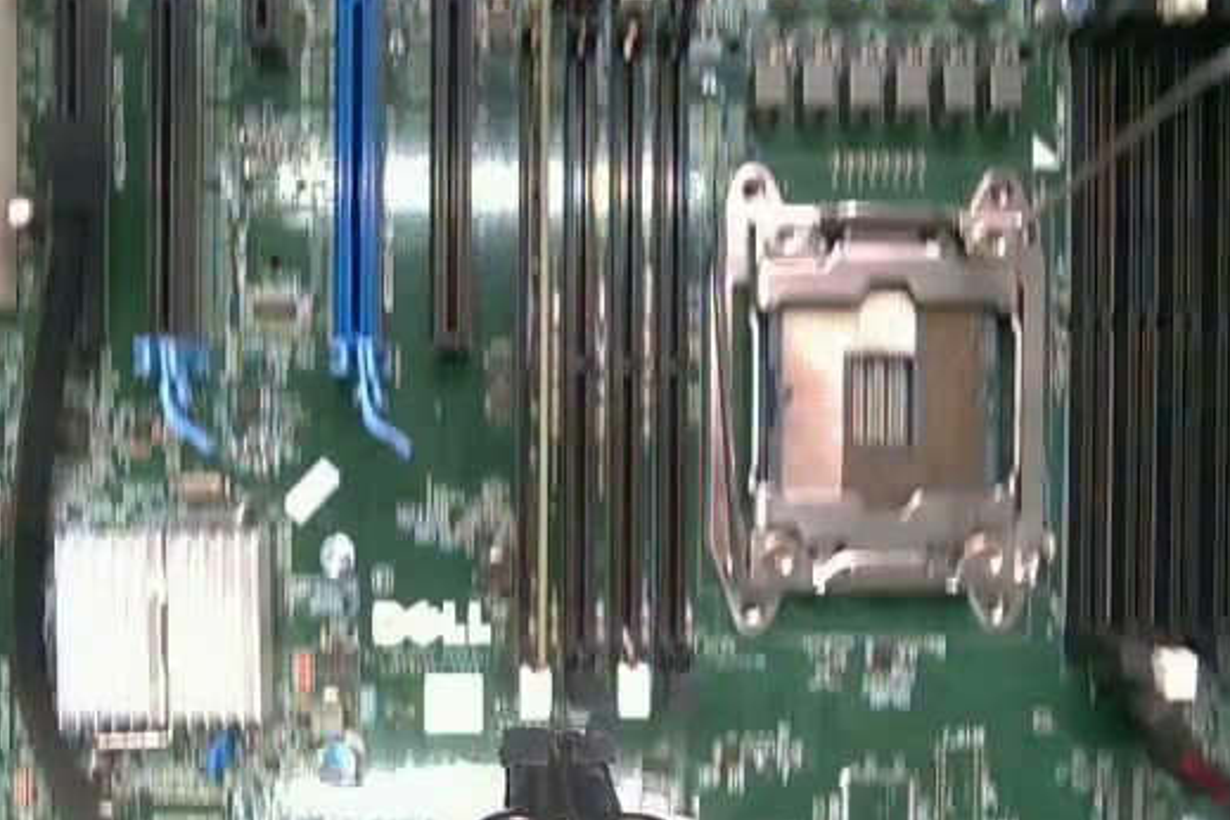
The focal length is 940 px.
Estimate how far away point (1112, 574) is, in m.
0.210
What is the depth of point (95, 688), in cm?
20.2
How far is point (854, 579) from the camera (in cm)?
20.7
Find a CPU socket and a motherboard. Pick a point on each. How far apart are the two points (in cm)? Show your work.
CPU socket: pixel (875, 328), depth ≈ 20.8 cm
Motherboard: pixel (607, 328), depth ≈ 20.8 cm
Gap in the image plane ≈ 6.0 cm
Depth gap = 20.8 - 20.8 = 0.0 cm
Straight-line distance = √(gap in the image plane² + depth gap²) = √(6.0² + 0.0²) = 6.0 cm
